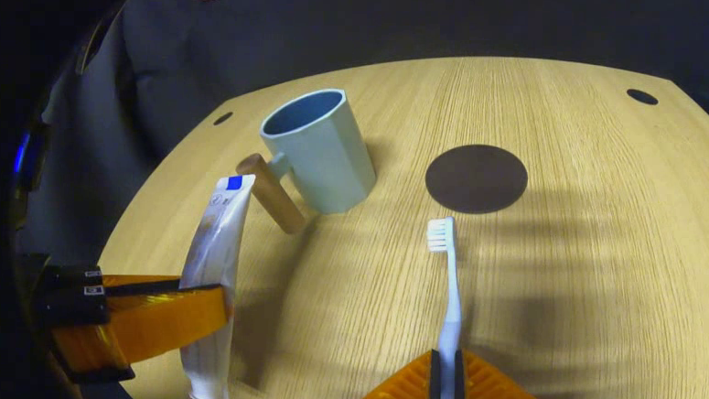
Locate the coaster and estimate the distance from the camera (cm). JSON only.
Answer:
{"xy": [477, 178], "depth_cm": 22.9}

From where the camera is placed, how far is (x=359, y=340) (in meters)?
0.167

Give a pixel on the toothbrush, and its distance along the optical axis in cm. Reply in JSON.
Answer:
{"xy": [453, 306], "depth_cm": 14.2}

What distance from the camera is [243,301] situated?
0.736 feet

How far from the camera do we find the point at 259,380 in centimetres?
16.9

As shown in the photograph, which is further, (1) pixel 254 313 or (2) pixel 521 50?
(2) pixel 521 50

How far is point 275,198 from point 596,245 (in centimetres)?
22.4

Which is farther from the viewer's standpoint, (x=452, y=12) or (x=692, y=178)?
(x=452, y=12)

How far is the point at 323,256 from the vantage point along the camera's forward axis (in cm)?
22.6

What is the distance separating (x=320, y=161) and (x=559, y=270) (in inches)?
7.30

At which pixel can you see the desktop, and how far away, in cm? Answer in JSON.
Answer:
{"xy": [633, 277], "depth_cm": 11.9}

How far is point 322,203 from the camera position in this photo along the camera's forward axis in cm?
24.5

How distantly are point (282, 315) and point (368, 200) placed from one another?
0.419 feet

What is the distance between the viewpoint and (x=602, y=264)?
136mm

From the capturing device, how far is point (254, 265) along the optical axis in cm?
24.8

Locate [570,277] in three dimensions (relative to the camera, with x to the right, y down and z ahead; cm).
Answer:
(13.4, 5.5, 14.2)

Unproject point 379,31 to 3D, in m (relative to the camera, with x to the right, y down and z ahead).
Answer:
(0.017, -0.372, 0.488)

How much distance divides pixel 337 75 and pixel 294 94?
0.327ft

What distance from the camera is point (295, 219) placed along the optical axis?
211 millimetres

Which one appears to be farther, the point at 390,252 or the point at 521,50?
the point at 521,50
